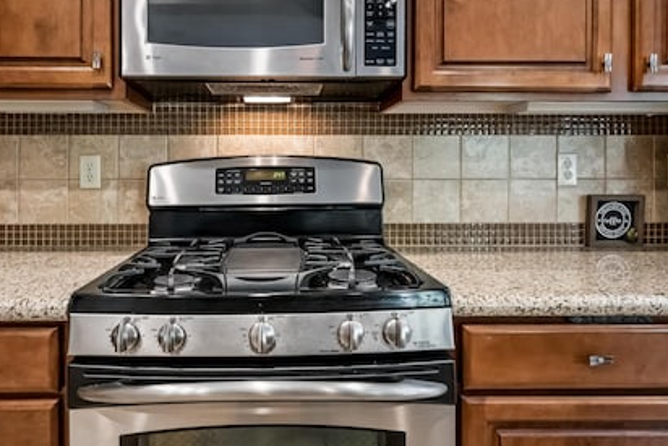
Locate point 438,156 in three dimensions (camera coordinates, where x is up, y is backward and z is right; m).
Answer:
(0.21, -1.90, 0.32)

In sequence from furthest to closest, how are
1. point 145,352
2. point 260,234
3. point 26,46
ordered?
1. point 260,234
2. point 26,46
3. point 145,352

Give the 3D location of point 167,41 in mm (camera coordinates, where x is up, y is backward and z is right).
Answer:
(448, -1425, -410)

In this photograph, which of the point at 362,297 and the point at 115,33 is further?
the point at 115,33

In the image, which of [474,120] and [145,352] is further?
[474,120]

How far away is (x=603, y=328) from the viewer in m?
1.30

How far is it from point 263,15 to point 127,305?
768 millimetres

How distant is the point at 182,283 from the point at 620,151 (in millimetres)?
1449

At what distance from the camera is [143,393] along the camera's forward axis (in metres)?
1.14

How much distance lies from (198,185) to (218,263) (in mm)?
407

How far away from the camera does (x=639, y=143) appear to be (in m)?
1.97

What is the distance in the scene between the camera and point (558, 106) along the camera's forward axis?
173 centimetres

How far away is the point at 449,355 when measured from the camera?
1269 mm

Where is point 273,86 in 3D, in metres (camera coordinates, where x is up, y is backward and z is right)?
(0.38, -1.66, -0.17)

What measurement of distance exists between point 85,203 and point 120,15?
2.12 ft

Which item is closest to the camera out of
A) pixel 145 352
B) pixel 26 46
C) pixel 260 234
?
pixel 145 352

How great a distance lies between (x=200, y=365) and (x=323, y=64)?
2.50 ft

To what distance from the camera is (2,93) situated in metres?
1.45

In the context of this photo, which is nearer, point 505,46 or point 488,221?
point 505,46

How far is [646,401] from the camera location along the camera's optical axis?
51.8 inches

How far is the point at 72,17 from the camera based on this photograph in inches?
56.0

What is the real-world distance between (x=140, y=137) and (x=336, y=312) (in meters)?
0.97

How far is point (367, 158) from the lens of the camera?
73.8 inches
